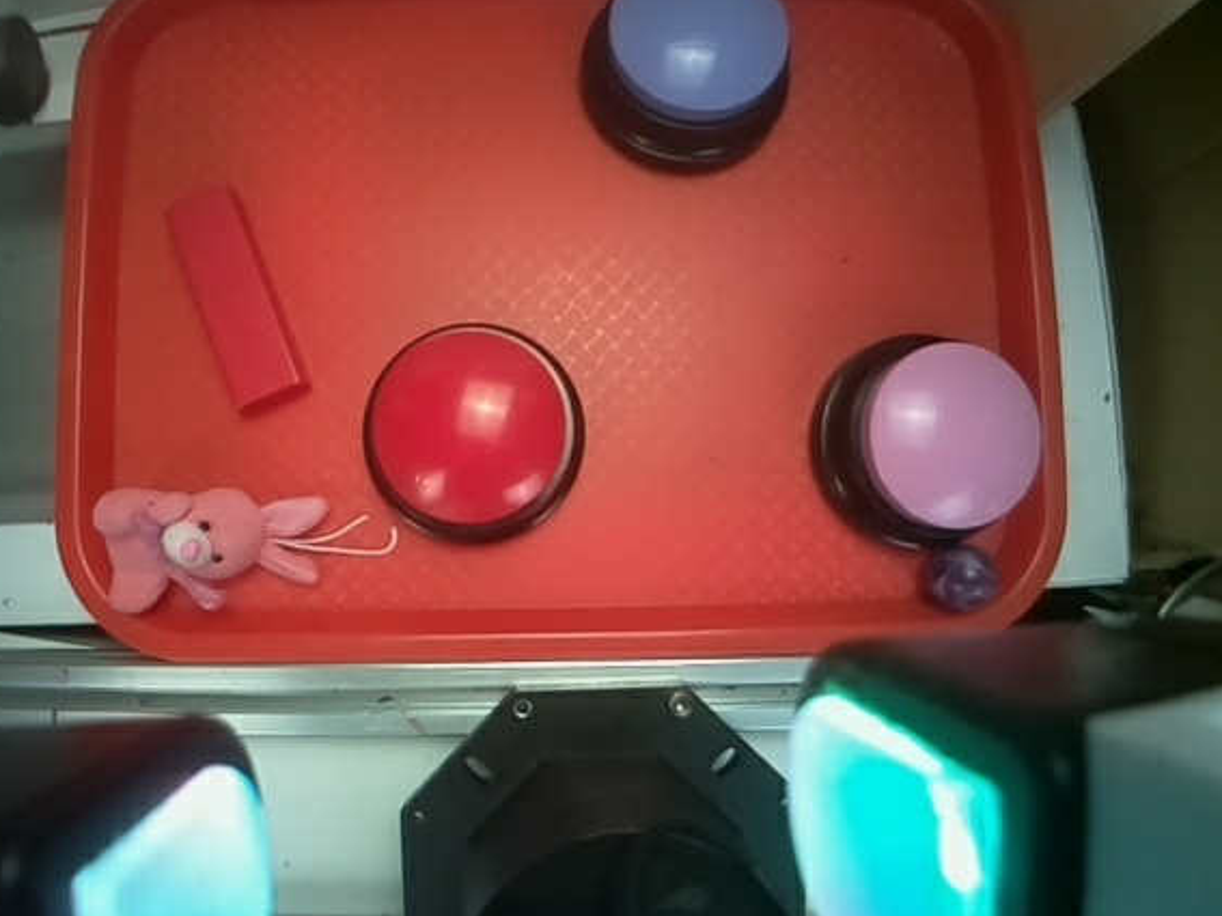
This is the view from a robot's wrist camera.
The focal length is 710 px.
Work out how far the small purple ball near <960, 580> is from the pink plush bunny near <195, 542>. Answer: 29.6 cm
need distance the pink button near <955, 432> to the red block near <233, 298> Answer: 28.5 cm
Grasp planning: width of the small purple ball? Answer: 2.7 cm
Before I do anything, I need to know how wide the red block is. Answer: 3.2 cm
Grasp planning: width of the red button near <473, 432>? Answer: 8.0 cm
